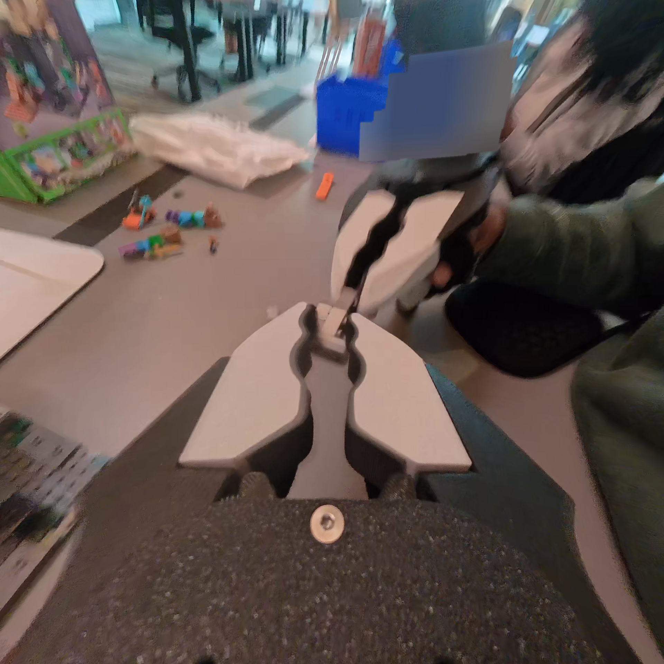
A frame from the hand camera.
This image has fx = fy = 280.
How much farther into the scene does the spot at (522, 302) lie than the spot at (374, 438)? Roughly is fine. 0.26 metres
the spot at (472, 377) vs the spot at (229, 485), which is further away The spot at (472, 377)
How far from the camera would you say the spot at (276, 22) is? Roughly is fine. 3.64 metres
